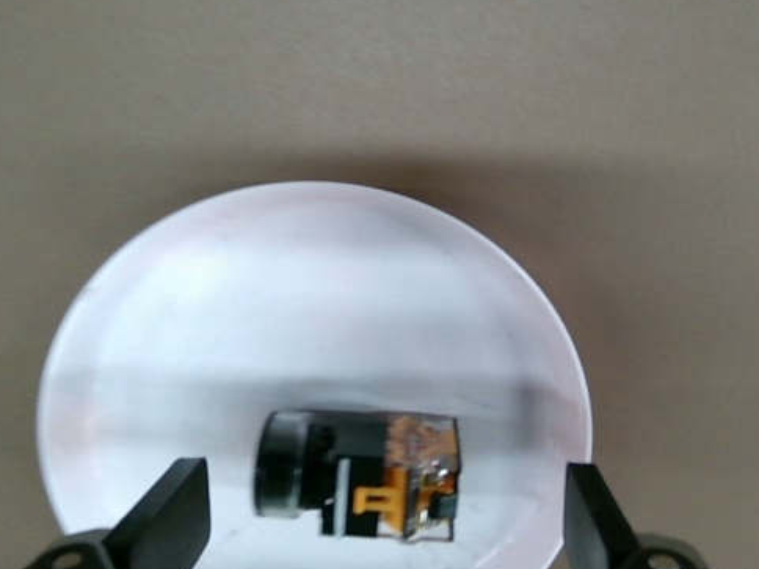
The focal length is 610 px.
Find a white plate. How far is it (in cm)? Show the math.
Location: (308, 293)
Endpoints: (39, 405), (588, 405)
Span in the image = 588 - 39 = 549 px
True span: about 18.1 cm
Distance = focal length * true span / span in the image = 610 * 18.1 / 549 = 20.1 cm
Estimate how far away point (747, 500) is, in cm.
23.2
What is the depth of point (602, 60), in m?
0.20
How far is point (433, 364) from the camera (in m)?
0.21
